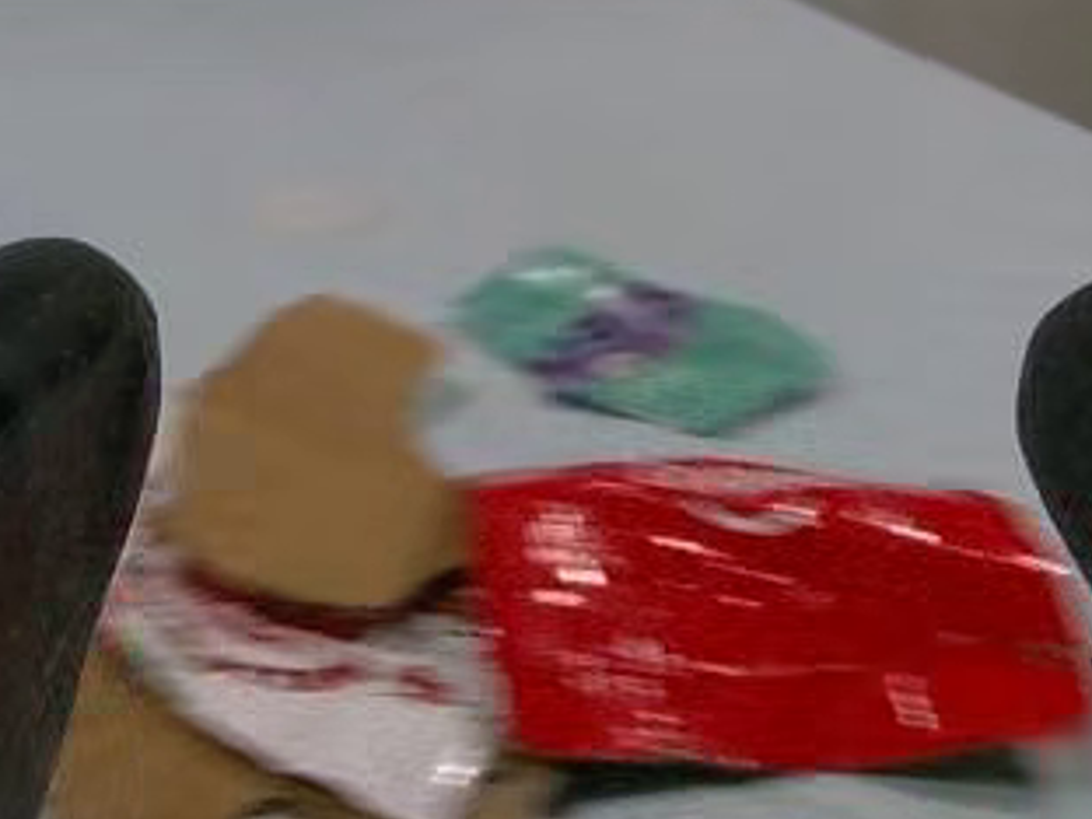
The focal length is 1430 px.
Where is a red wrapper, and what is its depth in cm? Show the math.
Location: (740, 614)
Edges: (484, 614), (1069, 614)
Apparent span = 1069 - 484 = 585 px
Real span ≈ 10.9 cm
Depth = focal length * real span / apparent span = 1430 * 10.9 / 585 = 26.6 cm
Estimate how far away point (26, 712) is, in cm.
8.0
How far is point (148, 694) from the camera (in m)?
0.244
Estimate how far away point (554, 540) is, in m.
0.273
